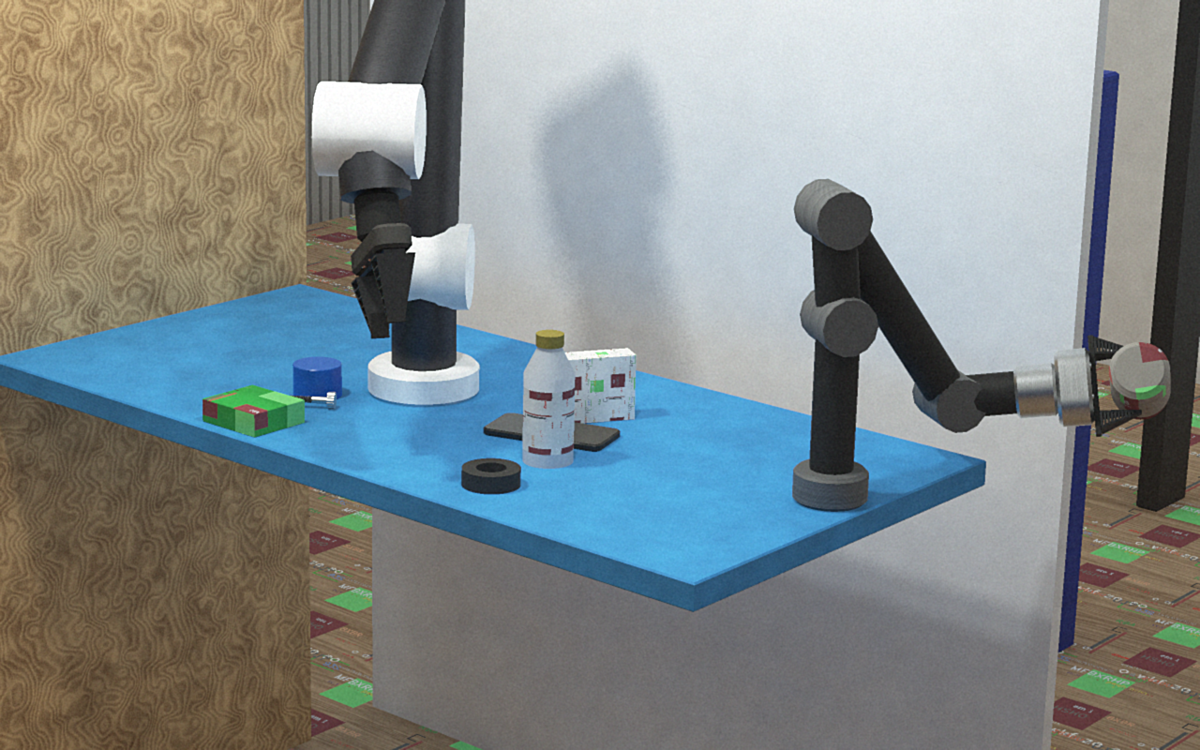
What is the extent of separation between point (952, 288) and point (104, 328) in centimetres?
105.0

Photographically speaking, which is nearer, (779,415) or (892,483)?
(892,483)

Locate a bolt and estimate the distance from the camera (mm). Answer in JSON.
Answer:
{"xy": [322, 399], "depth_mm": 2883}

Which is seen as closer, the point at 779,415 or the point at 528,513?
the point at 528,513

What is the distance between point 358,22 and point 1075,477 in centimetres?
325.9

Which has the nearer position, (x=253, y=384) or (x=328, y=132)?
(x=328, y=132)

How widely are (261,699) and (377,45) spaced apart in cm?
116.7

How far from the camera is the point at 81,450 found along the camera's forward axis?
125.56 inches

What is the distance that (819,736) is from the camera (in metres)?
3.19

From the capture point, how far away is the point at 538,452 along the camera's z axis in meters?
2.70

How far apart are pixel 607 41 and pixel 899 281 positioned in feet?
2.41

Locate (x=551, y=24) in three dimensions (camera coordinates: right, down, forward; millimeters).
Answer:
(-61, -444, 3244)

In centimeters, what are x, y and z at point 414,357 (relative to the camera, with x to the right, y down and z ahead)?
(-21.1, -2.0, 291.2)

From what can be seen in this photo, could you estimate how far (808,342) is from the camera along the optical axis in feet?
10.11

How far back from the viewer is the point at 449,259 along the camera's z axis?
2869 mm

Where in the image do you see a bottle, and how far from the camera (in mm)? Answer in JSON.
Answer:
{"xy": [548, 404], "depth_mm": 2682}

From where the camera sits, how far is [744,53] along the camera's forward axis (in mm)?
3055

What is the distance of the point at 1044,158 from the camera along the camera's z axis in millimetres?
2816

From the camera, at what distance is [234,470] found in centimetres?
340.0
